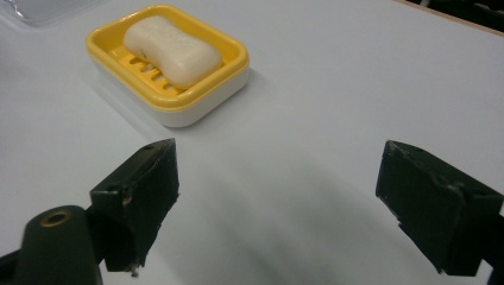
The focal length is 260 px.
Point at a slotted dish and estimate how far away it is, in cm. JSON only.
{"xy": [180, 109], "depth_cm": 18.2}
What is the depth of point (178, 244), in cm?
15.7
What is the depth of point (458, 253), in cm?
6.4
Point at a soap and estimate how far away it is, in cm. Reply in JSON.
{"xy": [172, 50], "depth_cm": 20.3}
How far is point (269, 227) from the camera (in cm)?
16.4
